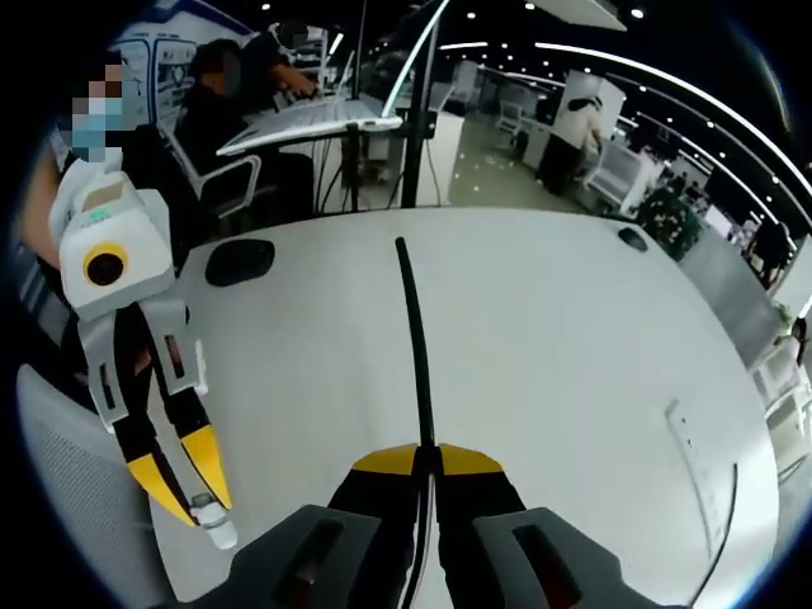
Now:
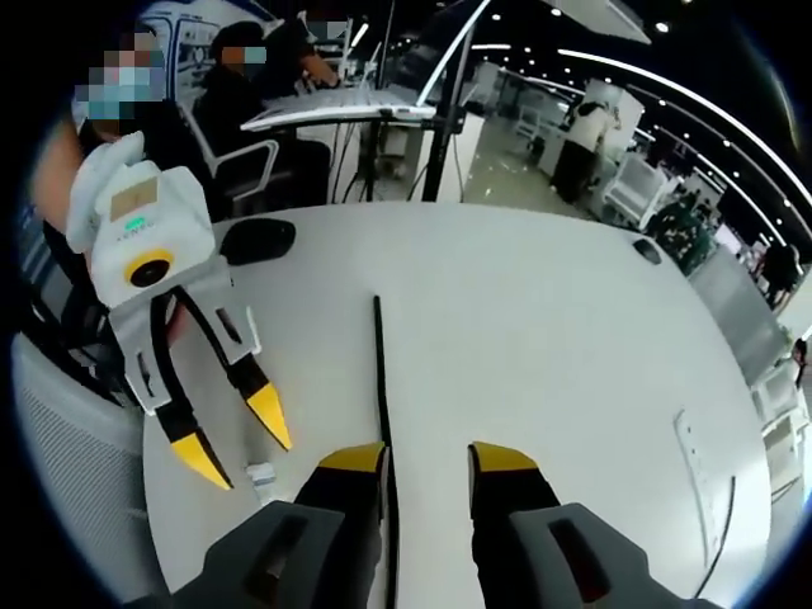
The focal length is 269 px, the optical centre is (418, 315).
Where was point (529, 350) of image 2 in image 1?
[513, 352]
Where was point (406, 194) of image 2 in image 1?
[388, 201]
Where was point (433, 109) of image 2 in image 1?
[400, 118]
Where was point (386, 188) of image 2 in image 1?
[371, 193]
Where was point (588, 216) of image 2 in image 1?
[575, 207]
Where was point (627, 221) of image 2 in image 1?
[614, 209]
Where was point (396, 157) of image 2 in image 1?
[379, 162]
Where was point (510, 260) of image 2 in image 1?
[491, 261]
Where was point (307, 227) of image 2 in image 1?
[286, 244]
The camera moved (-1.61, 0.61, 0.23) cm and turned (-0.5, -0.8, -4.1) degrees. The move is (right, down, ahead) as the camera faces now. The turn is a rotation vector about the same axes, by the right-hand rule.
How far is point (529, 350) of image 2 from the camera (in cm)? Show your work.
Same point in image 1: (513, 352)
Lens distortion: too large to triangulate
Estimated depth ≈ 25.0 cm
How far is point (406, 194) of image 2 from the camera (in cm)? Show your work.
Same point in image 1: (388, 201)
Lens distortion: too large to triangulate
Estimated depth ≈ 189.2 cm
